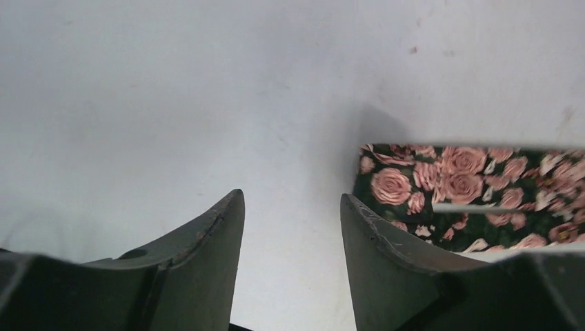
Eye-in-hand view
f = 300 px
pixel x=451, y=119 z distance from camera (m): 0.235
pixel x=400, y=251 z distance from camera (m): 0.078
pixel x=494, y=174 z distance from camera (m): 0.242
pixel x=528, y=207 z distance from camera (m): 0.250
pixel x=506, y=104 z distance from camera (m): 0.242
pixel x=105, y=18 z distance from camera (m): 0.188
